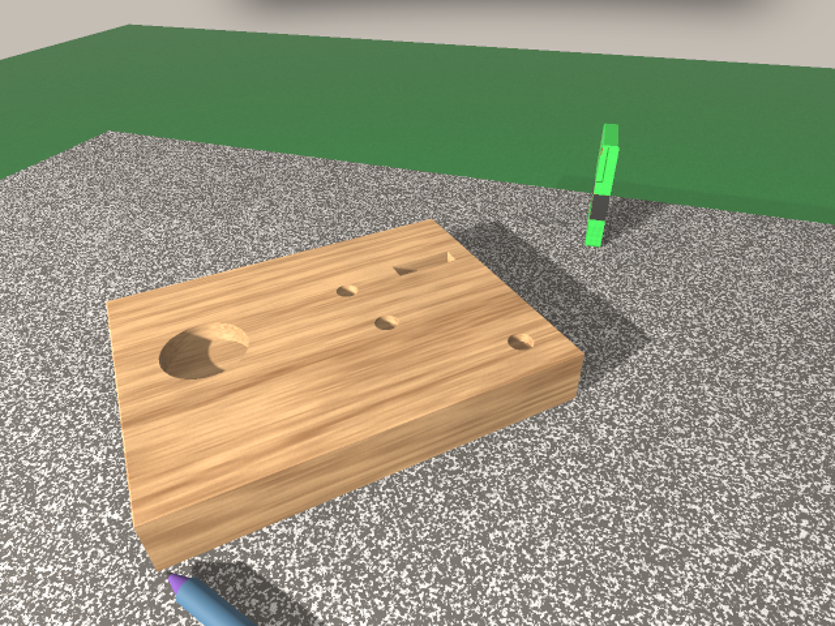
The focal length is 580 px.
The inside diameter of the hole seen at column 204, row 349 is 3.5 cm.
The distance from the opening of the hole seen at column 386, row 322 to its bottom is 0.4 cm.
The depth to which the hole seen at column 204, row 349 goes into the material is 0.9 cm.
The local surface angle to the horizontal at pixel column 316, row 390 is 0°.
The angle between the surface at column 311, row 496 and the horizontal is 90°.
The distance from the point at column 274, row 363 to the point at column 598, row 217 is 20.1 cm.
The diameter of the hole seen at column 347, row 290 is 1.0 cm.
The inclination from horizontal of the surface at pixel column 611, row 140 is 1°.
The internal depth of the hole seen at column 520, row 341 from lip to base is 0.4 cm.
